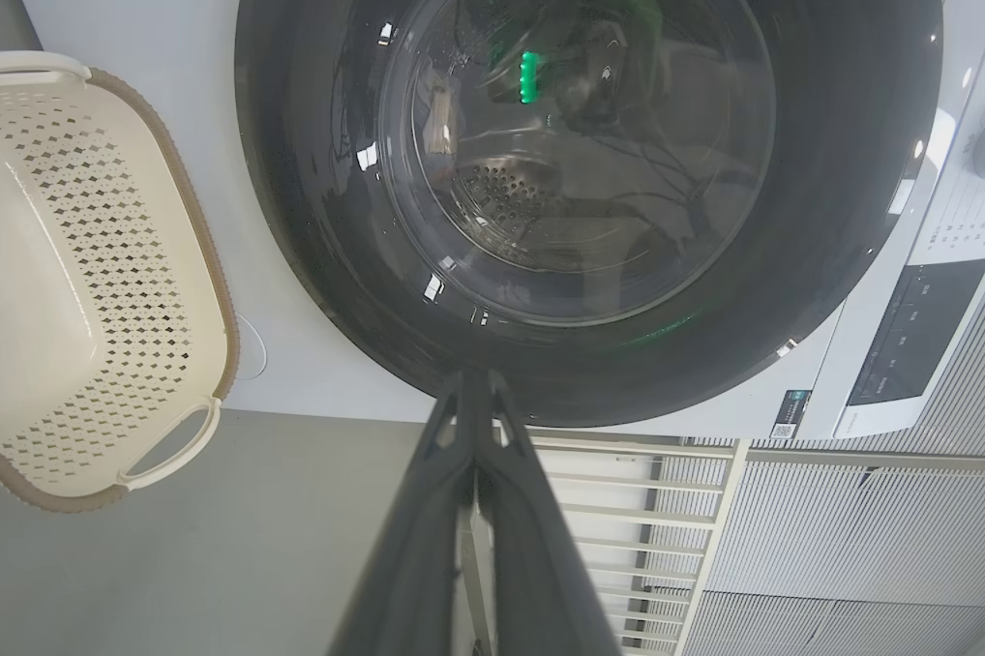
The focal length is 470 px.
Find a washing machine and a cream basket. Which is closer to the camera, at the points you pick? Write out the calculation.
Washing machine: pixel (640, 183), depth ≈ 35.0 cm
Cream basket: pixel (55, 341), depth ≈ 41.1 cm
Comparison: 35.0 < 41.1
Closer to the camera: washing machine
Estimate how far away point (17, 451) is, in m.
0.343
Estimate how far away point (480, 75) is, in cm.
34.9
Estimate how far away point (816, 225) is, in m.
0.311
